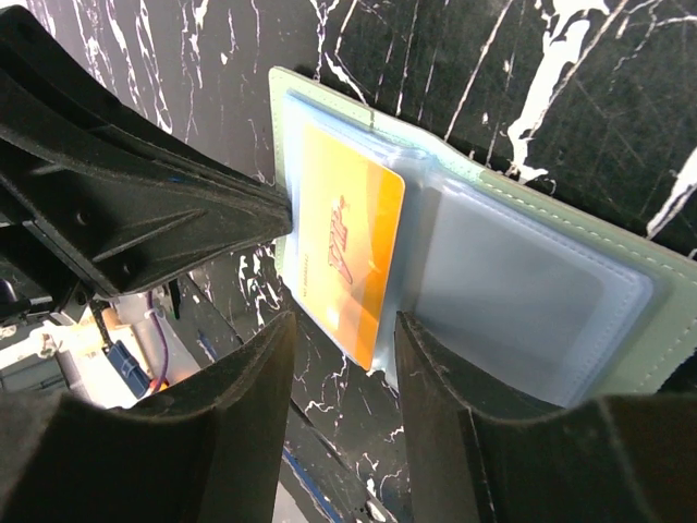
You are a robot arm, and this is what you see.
Check: pixel (361, 220) nearer than 20 centimeters to camera? Answer in JSON. -> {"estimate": true}
Quick one: depth of pixel (373, 151)? Measure in centimeters. Answer in JSON. -> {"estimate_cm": 13.2}
Let me know the depth of pixel (257, 404). Measure in centimeters. Answer in JSON. -> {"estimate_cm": 8.8}
I need to know which is nearer the camera, pixel (318, 493) or pixel (101, 292). Answer in JSON. -> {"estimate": "pixel (101, 292)"}
Which is further into the scene, pixel (633, 60) or pixel (90, 48)? Answer in JSON. -> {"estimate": "pixel (90, 48)"}
What distance is there between pixel (373, 151) and pixel (318, 493)? Measure in centimeters. Answer in JSON. -> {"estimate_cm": 27.7}
